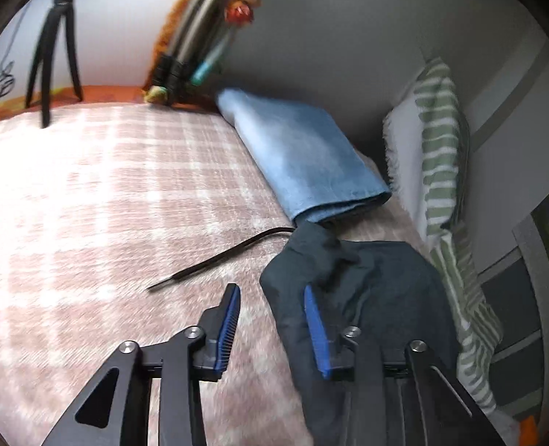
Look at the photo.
The vector from the black drawstring at x=220, y=257 to the green striped pillow at x=441, y=153 has a length of fifty-six centimetres.
The distance separating the surface at x=104, y=301 and the plaid blanket at x=113, y=208 is roughly seven centimetres.
The green striped pillow at x=441, y=153 sits forty-two centimetres from the camera.
